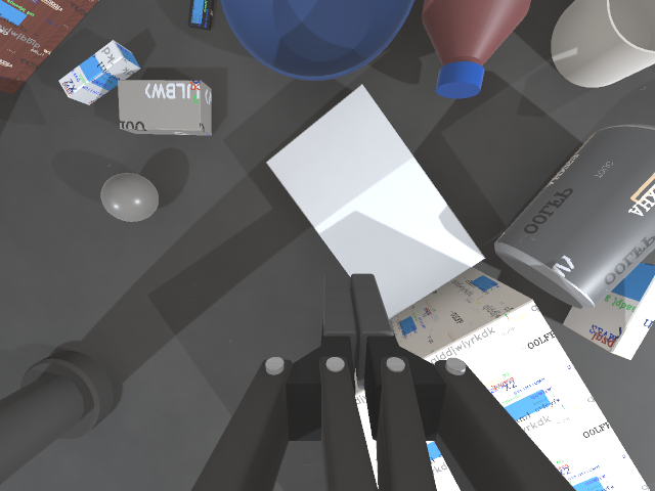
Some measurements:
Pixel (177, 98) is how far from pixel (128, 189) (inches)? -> About 3.4 inches
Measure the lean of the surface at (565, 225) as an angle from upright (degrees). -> About 47°
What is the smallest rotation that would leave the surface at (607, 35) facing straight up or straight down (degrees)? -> About 90°
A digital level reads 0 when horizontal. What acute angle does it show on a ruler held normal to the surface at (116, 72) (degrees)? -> About 0°
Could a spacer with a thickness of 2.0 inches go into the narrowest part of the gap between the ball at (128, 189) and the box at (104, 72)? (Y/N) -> Y
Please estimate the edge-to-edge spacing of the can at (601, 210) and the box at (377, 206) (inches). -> About 0.4 inches
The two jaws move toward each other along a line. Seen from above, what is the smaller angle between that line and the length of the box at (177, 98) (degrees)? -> About 2°
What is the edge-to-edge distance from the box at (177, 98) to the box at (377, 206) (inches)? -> About 2.5 inches
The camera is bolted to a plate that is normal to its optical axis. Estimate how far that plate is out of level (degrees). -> About 10°
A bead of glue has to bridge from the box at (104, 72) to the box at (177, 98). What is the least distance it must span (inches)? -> About 0.4 inches
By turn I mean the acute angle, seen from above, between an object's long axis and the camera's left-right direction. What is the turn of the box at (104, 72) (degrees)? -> About 29°
